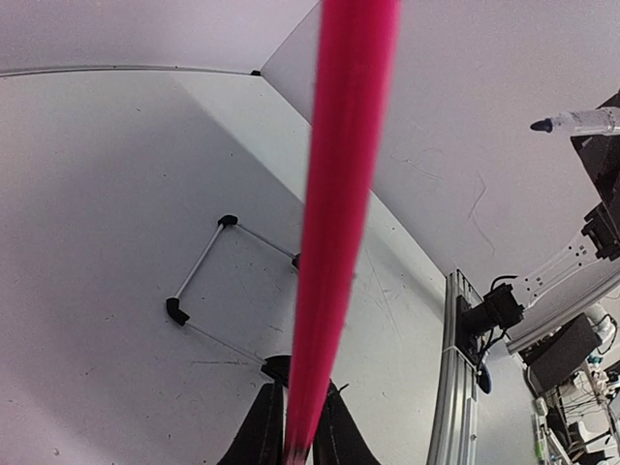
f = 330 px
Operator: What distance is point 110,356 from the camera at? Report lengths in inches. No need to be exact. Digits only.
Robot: 8
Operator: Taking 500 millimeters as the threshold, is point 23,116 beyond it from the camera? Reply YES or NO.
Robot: NO
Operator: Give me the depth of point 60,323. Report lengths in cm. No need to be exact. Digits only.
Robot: 19
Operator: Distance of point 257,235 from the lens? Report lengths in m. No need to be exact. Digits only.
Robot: 0.41
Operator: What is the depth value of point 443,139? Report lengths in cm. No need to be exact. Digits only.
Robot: 71
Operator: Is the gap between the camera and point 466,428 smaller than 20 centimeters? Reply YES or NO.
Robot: NO
